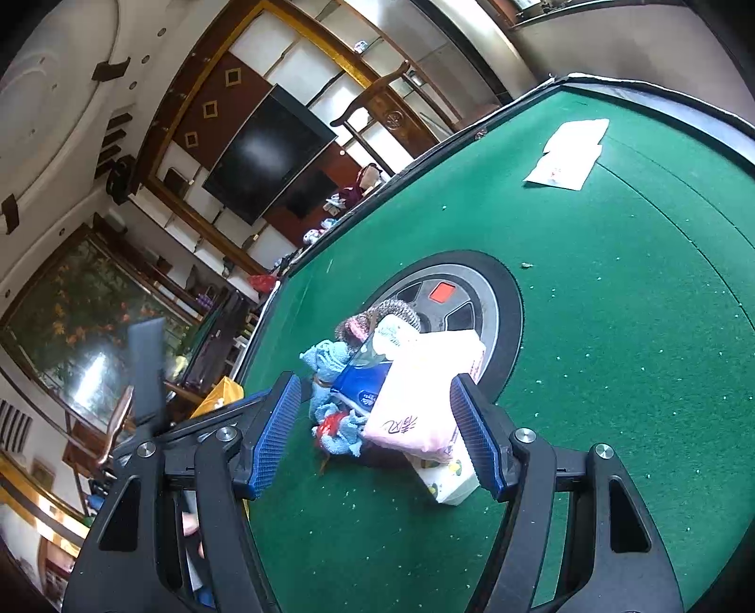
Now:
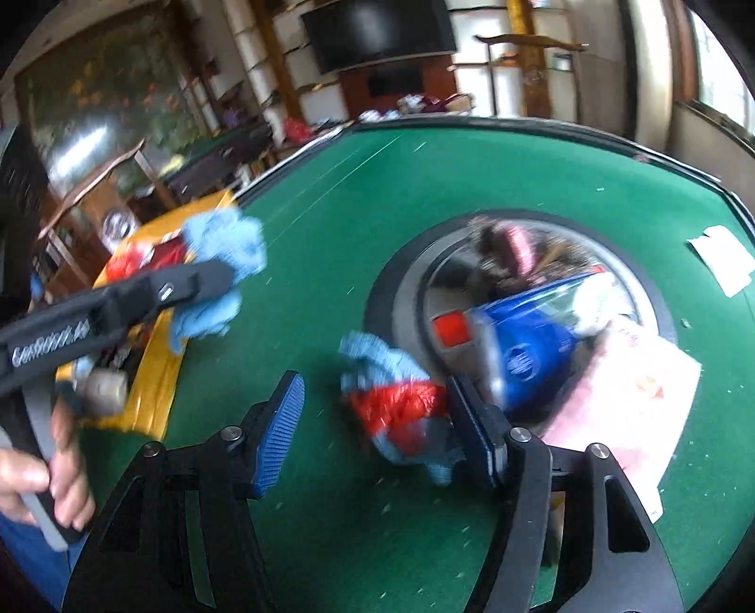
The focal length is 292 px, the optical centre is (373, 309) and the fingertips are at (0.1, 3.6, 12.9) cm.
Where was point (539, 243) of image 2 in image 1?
[366, 318]
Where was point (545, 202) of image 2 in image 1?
[404, 258]
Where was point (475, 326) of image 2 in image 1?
[334, 396]
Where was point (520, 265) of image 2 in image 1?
[360, 340]
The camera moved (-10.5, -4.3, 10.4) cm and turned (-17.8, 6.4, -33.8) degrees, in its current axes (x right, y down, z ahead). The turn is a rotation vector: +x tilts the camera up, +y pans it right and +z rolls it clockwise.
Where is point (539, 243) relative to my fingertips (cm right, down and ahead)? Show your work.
In image 1: (366, 318)
Lens distortion: too large to triangulate
Depth ≈ 14.0 cm
Right of the camera ≈ 9.2 cm
Down from the camera ≈ -3.7 cm
From the fingertips = (right, down, depth) − fingertips = (9.2, -3.7, 14.0) − (0.1, 3.6, 12.9) = (9.1, -7.3, 1.1) cm
Between the fingers? no
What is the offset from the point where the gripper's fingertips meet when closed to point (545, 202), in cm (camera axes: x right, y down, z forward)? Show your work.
In image 1: (404, 258)
Lens distortion: too large to triangulate
Depth ≈ 23.8 cm
Right of the camera ≈ 17.0 cm
Down from the camera ≈ -10.6 cm
From the fingertips = (right, down, depth) − fingertips = (17.0, -10.6, 23.8) − (0.1, 3.6, 12.9) = (16.9, -14.2, 10.9) cm
Between the fingers? no
